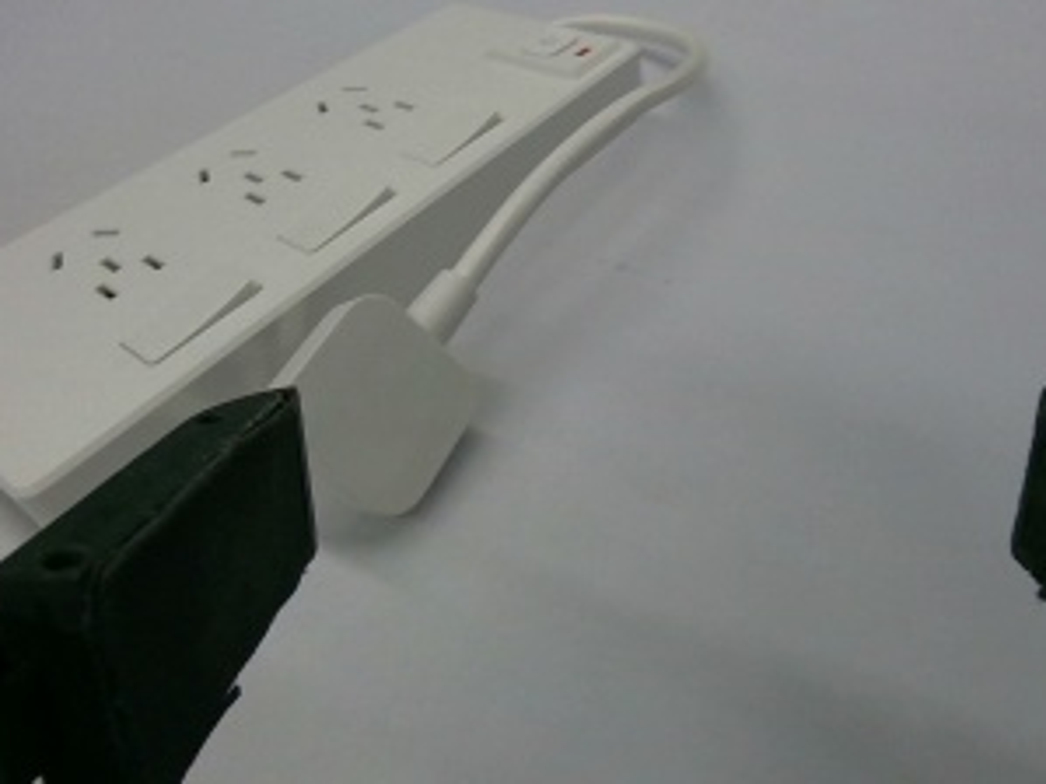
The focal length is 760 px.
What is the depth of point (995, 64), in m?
0.278
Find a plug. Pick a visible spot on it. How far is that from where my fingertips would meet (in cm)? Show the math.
Where the fingertips would meet: at (653, 422), depth ≈ 11.2 cm
Plug: at (386, 390), depth ≈ 14.9 cm
Ahead = object depth − fingertip depth = 14.9 − 11.2 = 3.7 cm
Right of the fingertips ≈ -4.9 cm
Down from the fingertips ≈ -0.4 cm
Total distance = √(ahead² + right² + down²) = √(3.7² + (-4.9)² + (-0.4)²) = 6.2 cm
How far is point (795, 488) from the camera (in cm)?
15.8
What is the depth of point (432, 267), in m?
0.207
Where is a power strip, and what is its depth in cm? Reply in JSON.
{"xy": [138, 313], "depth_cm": 17.3}
